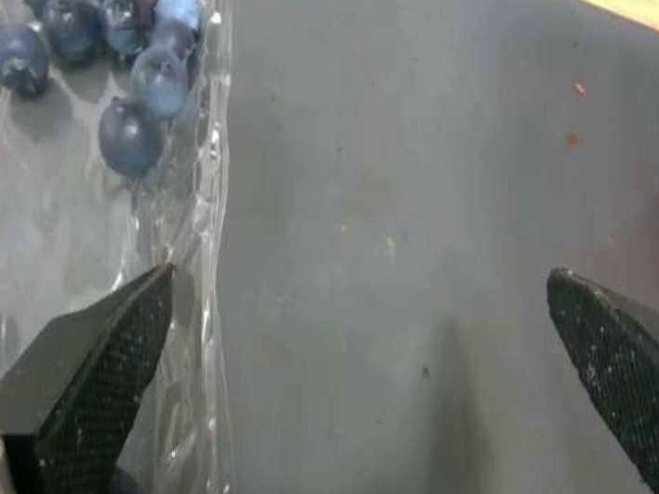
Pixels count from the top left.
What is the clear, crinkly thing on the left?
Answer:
It looks like a clear plastic bag or wrapping.
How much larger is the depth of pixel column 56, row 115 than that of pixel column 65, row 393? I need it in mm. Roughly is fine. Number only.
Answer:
96
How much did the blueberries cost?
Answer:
The photo doesn't show their price, so I can't tell.
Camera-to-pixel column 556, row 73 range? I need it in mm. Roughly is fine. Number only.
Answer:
251
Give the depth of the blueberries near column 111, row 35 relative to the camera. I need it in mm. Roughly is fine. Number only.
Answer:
175
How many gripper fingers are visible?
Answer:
Two gripper fingers.
